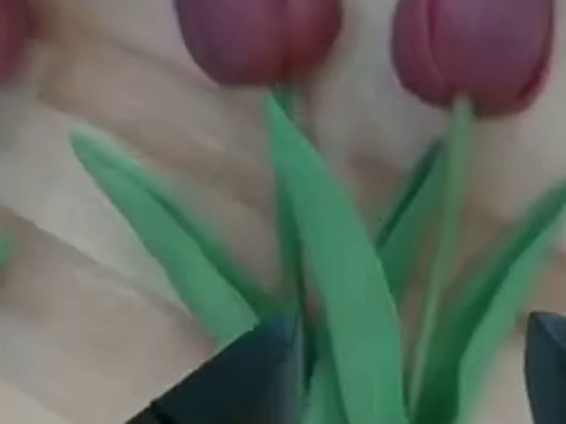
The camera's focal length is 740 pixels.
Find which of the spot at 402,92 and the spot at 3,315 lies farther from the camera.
spot at 3,315
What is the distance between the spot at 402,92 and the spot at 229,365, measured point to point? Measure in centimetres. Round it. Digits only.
10
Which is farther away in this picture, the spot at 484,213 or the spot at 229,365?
spot at 484,213
